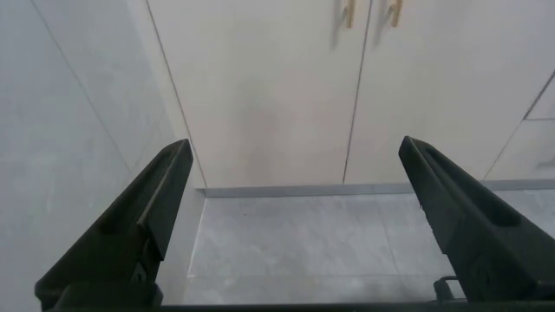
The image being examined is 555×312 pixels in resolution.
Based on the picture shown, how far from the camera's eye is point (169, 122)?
2.110 ft

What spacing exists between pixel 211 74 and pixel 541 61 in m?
0.683

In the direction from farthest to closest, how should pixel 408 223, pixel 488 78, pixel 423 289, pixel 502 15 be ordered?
pixel 408 223 → pixel 423 289 → pixel 488 78 → pixel 502 15

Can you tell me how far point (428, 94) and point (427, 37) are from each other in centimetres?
13.1

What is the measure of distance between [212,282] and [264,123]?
1.379 feet

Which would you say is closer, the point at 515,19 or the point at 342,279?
the point at 515,19

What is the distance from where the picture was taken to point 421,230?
812 mm

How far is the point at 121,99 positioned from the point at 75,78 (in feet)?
0.327

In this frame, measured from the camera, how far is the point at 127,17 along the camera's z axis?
47.8 cm

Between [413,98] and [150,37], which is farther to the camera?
[413,98]

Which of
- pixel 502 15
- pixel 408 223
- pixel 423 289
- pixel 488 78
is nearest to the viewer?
pixel 502 15

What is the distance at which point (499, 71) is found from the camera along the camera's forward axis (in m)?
0.591

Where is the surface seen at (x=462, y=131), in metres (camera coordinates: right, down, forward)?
(0.463, -0.070, 0.696)

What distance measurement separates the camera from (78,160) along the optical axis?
37.3 cm

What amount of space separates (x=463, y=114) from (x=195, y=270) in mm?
765

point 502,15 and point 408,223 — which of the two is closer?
point 502,15

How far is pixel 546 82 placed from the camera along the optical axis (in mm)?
614

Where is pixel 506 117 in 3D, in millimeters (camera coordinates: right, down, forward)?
(555, -101, 672)

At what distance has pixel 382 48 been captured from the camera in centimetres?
55.1

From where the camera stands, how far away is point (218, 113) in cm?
63.7

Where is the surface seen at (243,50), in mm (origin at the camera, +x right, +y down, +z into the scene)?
(-62, -210, 545)

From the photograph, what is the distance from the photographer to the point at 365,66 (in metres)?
0.574

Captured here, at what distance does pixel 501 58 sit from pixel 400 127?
9.26 inches
